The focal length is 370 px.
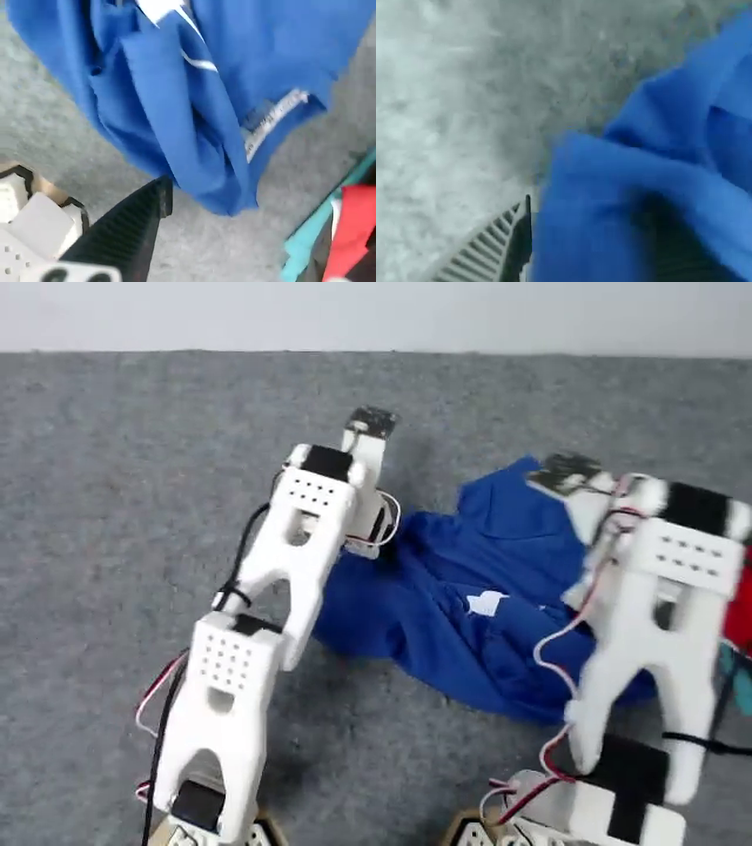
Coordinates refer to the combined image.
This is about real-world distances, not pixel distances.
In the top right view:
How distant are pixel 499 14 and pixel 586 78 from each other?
0.036 m

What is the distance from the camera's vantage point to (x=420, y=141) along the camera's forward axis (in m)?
0.134

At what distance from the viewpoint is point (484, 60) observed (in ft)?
0.414

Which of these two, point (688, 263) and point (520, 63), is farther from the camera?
point (520, 63)

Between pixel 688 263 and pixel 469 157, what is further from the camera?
pixel 469 157

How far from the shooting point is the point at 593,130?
0.133 metres

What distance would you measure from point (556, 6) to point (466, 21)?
0.030m

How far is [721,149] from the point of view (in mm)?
127

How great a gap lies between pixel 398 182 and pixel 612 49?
0.302 ft

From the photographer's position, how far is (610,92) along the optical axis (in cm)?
12.9

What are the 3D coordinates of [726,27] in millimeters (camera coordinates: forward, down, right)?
(123, -37, 53)

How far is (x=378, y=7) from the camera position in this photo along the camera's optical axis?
121 millimetres

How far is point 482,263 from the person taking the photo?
0.095 metres

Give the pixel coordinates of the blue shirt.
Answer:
[745, 115]

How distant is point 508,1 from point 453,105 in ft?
0.132

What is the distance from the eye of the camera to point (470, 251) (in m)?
0.099

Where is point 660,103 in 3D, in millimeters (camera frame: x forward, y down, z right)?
(120, -12, 31)
